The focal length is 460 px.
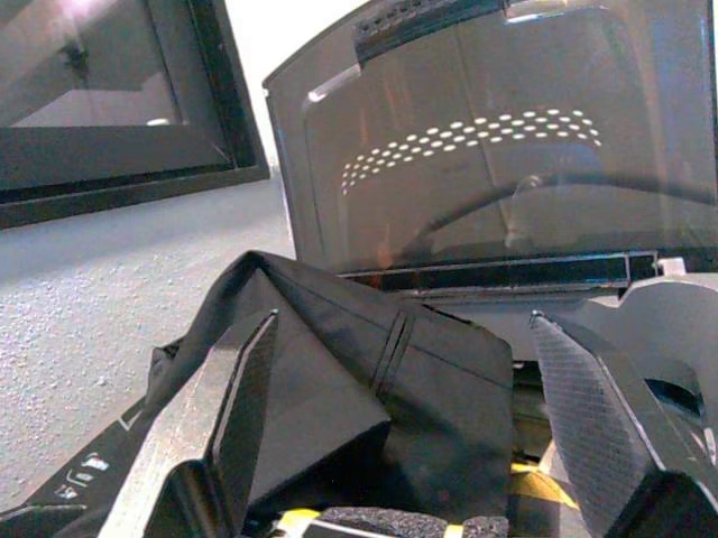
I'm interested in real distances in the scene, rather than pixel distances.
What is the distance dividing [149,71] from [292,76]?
10.33 inches

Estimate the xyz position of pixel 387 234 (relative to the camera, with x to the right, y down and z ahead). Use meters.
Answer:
(0.033, -0.031, 0.524)

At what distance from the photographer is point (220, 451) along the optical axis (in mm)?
70

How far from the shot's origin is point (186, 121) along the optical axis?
70.4 centimetres

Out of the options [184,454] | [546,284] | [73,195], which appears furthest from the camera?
[73,195]

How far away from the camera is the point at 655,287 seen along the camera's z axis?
0.32 metres

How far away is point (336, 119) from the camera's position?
0.52 m

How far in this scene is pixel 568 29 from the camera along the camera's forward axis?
384 millimetres

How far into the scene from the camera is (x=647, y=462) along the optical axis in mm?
66

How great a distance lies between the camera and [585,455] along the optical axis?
0.282 ft

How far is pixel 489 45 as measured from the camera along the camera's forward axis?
41.7 centimetres

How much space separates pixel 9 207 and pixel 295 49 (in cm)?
35.9

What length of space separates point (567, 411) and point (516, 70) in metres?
0.39

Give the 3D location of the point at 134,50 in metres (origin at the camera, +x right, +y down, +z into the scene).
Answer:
(-0.322, -0.301, 0.645)

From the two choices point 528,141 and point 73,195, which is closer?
point 528,141

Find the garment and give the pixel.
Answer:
(337, 371)

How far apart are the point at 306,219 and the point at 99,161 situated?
0.28m

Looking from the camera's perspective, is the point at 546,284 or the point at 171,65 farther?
the point at 171,65
